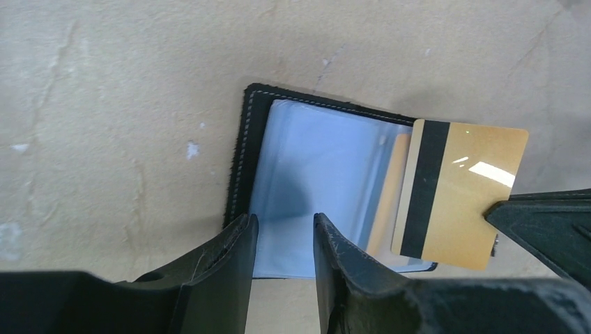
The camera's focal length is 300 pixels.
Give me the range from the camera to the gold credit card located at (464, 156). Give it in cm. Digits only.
15.5
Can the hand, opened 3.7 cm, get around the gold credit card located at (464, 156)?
no
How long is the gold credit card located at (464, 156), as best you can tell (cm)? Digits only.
8.0
